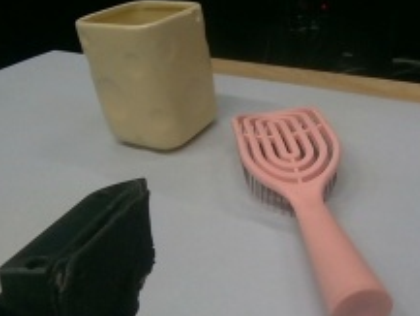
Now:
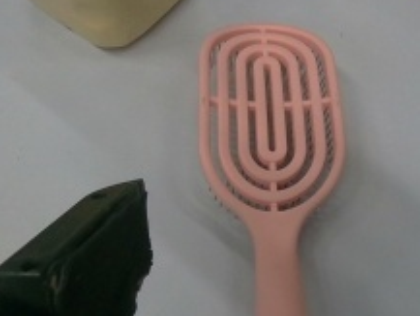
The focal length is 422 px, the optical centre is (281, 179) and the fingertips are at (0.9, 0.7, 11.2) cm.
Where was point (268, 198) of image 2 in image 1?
[294, 176]
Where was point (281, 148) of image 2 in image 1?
[296, 151]
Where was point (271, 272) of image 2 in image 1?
[309, 211]
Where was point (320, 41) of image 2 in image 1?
[310, 108]
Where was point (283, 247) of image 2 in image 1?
[314, 198]
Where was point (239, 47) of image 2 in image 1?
[256, 118]
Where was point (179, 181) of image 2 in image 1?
[227, 203]
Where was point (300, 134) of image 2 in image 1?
[307, 143]
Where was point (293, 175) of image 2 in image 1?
[308, 162]
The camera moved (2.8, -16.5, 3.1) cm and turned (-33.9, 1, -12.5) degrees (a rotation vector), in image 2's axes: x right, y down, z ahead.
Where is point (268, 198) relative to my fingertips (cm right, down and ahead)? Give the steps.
Match in image 1: (294, 176)
Lens distortion: small
Corrected for the turn = (294, 176) rotated by (33.9, -1, 12.5) degrees = (321, -103)
Disparity in y = -103 - 198 = -301 px
Pixels from centre = -103 - 179 = -282 px
Depth = (focal length * move down - pixels from centre * move ahead) / disparity = (422 * (-16.5) - (-282) * 3.1) / (-301) = (-6963 - (-874.2)) / (-301) = -6088.8 / (-301) = 20.2 cm
Right of the camera = (x - centre x) * depth / focal length = (268 - 281) * 20.2 / 422 = -0.6 cm
Down from the camera = (y - centre y) * depth / focal length = (198 - 179) * 20.2 / 422 = 0.9 cm
From the fingertips = (right, down, depth) - fingertips = (-0.6, 0.9, 20.2) - (0.9, 0.7, 11.2) = (-1.5, 0.2, 9.0) cm
Between the fingers? no
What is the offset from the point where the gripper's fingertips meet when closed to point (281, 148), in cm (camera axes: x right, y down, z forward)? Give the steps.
Match in image 1: (296, 151)
Lens distortion: small
Corrected for the turn = (296, 151) rotated by (33.9, -1, 12.5) degrees = (331, -140)
Disparity in y = -140 - 148 = -288 px
Pixels from centre = -140 - 179 = -319 px
Depth = (focal length * move down - pixels from centre * move ahead) / disparity = (422 * (-16.5) - (-319) * 3.1) / (-288) = (-6963 - (-988.9)) / (-288) = -5974.1 / (-288) = 20.7 cm
Right of the camera = (x - centre x) * depth / focal length = (281 - 281) * 20.7 / 422 = 0.0 cm
Down from the camera = (y - centre y) * depth / focal length = (148 - 179) * 20.7 / 422 = -1.5 cm
From the fingertips = (right, down, depth) - fingertips = (0.0, -1.5, 20.7) - (0.9, 0.7, 11.2) = (-0.9, -2.2, 9.5) cm
Between the fingers? no
